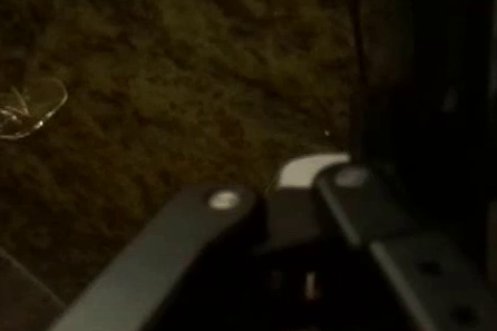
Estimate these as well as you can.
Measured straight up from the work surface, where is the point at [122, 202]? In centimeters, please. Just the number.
0
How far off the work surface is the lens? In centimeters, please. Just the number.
32
